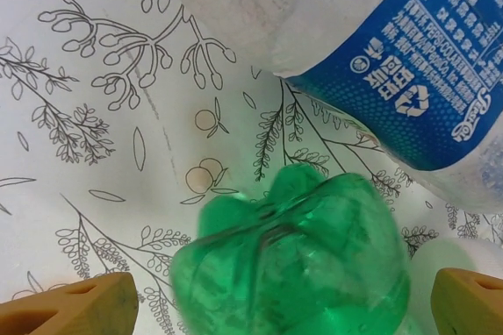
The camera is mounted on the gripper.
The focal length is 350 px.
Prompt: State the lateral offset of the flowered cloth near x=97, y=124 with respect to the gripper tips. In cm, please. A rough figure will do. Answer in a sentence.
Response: With respect to the gripper tips, the lateral displacement of the flowered cloth near x=97, y=124 is 6 centimetres to the left.

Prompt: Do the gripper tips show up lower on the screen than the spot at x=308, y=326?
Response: No.

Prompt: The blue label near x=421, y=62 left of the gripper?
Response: no

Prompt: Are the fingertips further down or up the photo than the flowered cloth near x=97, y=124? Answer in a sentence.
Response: The fingertips are further down in the photo.

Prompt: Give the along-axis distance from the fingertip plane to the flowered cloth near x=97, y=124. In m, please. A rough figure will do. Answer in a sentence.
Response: The forward distance from the fingertips along the tool axis to the flowered cloth near x=97, y=124 is 0.03 metres.

